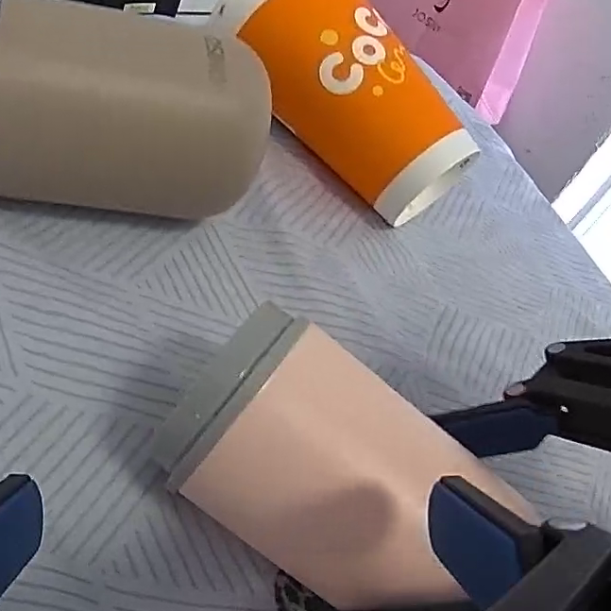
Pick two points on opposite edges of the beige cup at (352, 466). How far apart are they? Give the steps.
Physical span ~ 5.7 cm
Endpoints: (273, 563), (406, 401)
Span in pixels = sqrt((406 - 273)**2 + (563 - 401)**2) = 210 px
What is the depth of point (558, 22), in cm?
85.0
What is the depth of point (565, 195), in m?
0.91
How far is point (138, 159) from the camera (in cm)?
23.9
